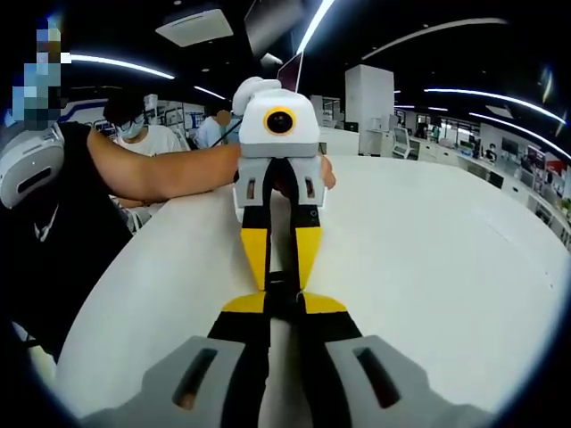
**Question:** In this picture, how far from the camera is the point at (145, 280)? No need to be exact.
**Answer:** 6 inches

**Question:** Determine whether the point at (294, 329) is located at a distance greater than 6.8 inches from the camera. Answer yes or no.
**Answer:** No

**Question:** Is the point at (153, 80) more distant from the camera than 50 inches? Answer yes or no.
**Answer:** Yes

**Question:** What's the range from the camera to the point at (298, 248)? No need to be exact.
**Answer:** 6 inches

